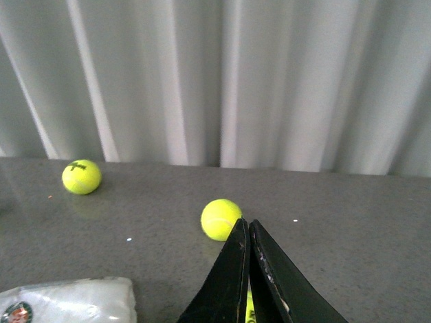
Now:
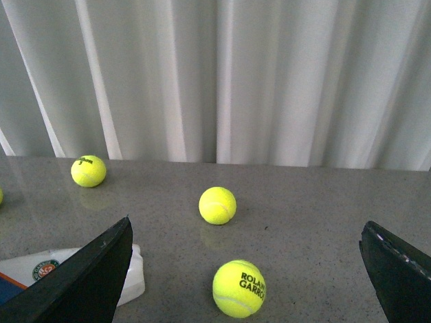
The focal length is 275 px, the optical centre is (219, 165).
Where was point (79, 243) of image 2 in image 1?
[69, 261]
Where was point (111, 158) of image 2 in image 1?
[107, 160]
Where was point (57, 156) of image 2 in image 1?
[50, 157]
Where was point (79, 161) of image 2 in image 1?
[71, 167]
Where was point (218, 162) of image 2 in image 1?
[223, 166]
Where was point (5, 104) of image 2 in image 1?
out of view
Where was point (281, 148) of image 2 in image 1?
[290, 151]
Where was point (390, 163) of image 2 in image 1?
[407, 169]
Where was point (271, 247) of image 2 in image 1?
hidden
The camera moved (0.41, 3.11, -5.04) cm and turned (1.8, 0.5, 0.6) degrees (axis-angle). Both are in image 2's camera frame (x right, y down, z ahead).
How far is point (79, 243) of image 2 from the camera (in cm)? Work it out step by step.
Same point in image 1: (69, 261)
Lens distortion: small
With the camera's turn undone = (69, 261) rotated by (-1.8, -0.5, -0.6) degrees = (65, 273)
Shift in y = 273 − 243 = 30 px
Pixels from centre = 273 − 165 = 108 px
Depth = (focal length × move down − pixels from centre × move ahead) ÷ shift = (275 × 3.11 − 108 × (-5.04)) ÷ 30 = (855.25 − (-544.32)) ÷ 30 = 1399.57 ÷ 30 = 46.7 cm
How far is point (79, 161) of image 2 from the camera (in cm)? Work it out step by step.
Same point in image 1: (71, 167)
Lens distortion: small
With the camera's turn undone = (71, 167) rotated by (-1.8, -0.5, -0.6) degrees = (68, 177)
Shift in y = 177 − 161 = 16 px
Pixels from centre = 177 − 165 = 12 px
Depth = (focal length × move down − pixels from centre × move ahead) ÷ shift = (275 × 3.11 − 12 × (-5.04)) ÷ 16 = (855.25 − (-60.48)) ÷ 16 = 915.73 ÷ 16 = 57.2 cm
